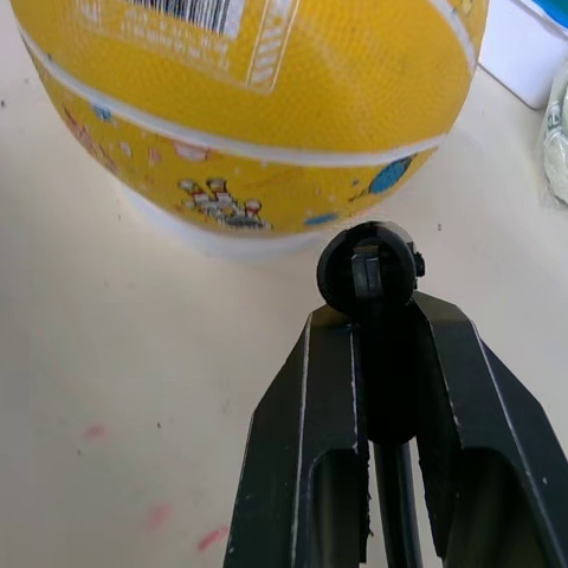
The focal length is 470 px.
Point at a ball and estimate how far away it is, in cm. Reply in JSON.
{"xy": [259, 117], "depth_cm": 11.4}
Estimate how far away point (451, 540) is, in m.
0.067
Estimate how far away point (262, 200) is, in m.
0.143
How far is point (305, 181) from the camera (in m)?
0.135
